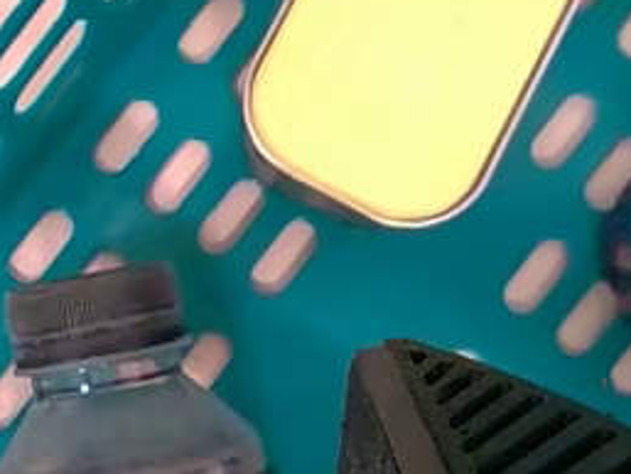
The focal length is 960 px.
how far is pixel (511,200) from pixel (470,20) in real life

6.5 cm

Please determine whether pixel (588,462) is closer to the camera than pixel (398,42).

yes

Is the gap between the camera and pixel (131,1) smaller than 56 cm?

yes

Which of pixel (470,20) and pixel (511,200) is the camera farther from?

pixel (511,200)

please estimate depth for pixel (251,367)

25.6 cm

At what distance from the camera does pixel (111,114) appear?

25.4 cm

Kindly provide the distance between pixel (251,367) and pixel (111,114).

7.7 cm

